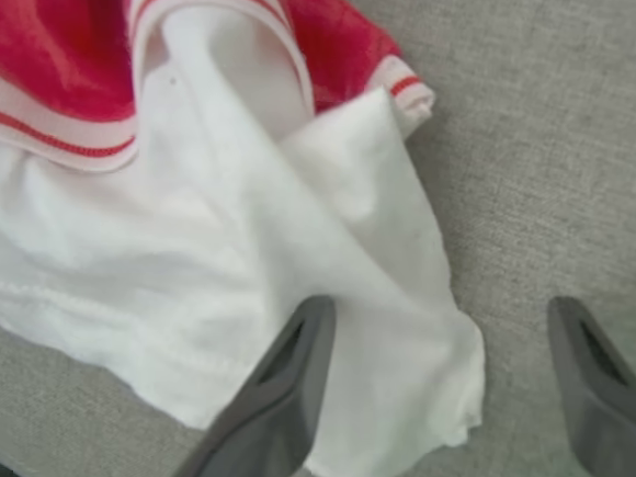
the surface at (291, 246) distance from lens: 0.10 m
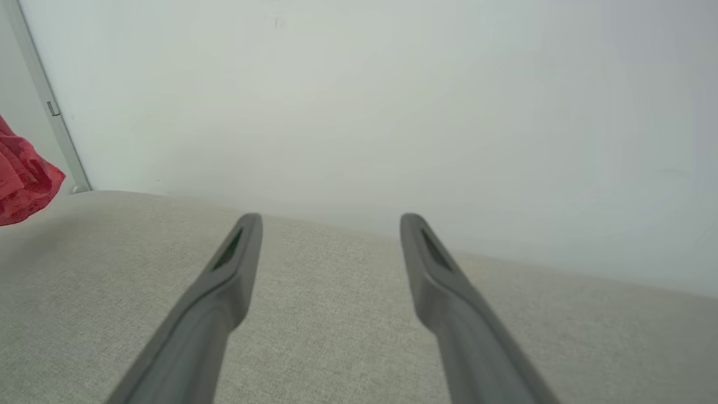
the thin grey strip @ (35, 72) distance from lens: 0.75 m
